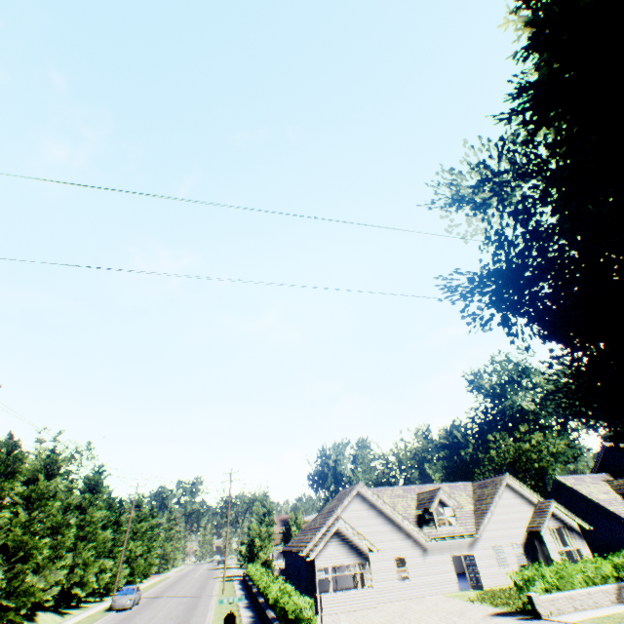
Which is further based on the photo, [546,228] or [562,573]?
[562,573]

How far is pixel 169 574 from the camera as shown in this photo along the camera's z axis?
6569 cm

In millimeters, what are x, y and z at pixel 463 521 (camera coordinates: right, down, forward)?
(13568, 18716, 27922)

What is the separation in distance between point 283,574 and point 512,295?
54851mm

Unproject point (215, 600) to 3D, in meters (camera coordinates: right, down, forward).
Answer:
(-9.11, 27.34, 29.61)

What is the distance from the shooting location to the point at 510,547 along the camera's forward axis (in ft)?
87.6

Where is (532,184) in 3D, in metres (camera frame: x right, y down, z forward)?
(5.57, -3.21, 7.87)

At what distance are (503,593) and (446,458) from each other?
64021mm

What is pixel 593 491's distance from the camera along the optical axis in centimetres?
3428

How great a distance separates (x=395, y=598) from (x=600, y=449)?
36902 mm

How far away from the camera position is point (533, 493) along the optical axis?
2947 centimetres

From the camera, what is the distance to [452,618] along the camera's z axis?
17.3m

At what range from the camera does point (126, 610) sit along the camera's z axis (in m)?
29.2

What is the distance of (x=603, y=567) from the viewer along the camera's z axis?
18.3 metres

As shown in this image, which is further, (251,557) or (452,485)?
(251,557)

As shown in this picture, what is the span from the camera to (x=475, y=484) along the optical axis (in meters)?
33.2

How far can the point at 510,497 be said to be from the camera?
29203 mm

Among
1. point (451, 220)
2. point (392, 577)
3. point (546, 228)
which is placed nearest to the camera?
point (546, 228)

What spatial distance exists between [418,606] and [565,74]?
2819 cm

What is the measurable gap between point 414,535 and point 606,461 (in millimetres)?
33741

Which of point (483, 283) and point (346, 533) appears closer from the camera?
point (483, 283)

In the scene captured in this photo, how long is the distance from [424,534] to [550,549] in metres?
11.0

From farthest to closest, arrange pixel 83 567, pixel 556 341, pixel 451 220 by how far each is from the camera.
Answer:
pixel 83 567 > pixel 451 220 > pixel 556 341
